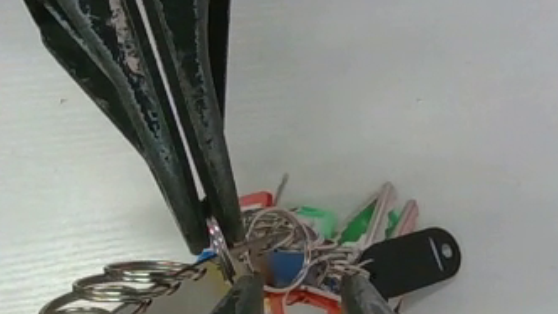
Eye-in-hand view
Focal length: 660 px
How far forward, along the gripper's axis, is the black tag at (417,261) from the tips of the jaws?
Roughly 2.7 inches.
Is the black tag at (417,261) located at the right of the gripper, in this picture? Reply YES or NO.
YES.
